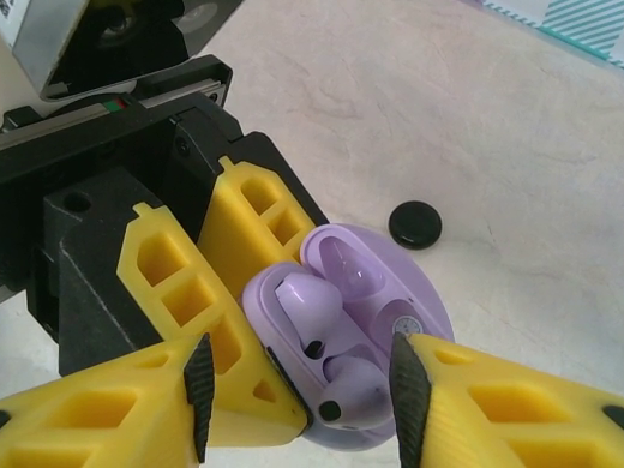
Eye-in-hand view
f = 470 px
Q1. Is the black disc near (415, 223)'s width bigger than 100 mm?
A1. no

Q2. What's the depth to the black disc near (415, 223)?
A2. 441 mm

